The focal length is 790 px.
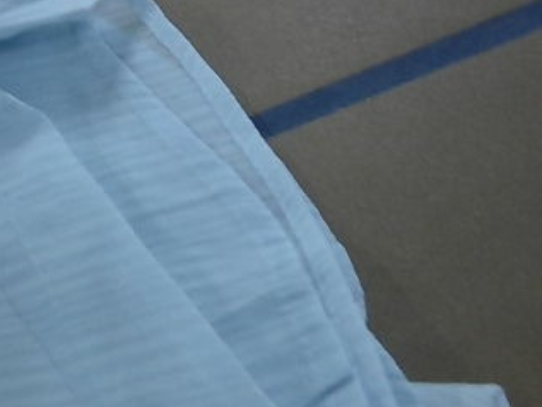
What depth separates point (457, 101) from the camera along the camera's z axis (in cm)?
24.3

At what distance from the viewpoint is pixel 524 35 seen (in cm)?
25.0

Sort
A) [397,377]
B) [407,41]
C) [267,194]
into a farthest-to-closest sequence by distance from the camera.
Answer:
[407,41]
[267,194]
[397,377]

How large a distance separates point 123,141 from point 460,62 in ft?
0.352

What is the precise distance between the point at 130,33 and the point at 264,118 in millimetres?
59

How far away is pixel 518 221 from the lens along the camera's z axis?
22.6cm

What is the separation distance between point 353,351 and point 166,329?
51mm

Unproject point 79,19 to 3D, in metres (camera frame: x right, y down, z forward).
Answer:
(-0.067, -0.064, 0.269)

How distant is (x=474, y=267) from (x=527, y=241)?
0.63 inches

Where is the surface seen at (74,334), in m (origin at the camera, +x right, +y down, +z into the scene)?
(-0.056, 0.037, 0.221)

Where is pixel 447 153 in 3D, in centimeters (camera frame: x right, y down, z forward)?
(5.1, -1.5, 23.6)

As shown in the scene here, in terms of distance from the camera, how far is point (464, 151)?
236 millimetres

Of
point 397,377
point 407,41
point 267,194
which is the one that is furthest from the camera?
point 407,41

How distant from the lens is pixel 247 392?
0.689ft

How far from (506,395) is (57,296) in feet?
0.406

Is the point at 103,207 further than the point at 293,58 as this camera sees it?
No

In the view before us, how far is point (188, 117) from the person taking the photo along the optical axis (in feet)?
0.817

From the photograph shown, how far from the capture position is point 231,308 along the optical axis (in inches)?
8.70

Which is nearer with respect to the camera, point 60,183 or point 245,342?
point 245,342

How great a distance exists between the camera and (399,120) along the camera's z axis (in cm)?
24.3

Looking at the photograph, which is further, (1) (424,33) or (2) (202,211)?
(1) (424,33)

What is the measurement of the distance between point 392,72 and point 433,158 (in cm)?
3.2

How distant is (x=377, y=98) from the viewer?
0.247 meters
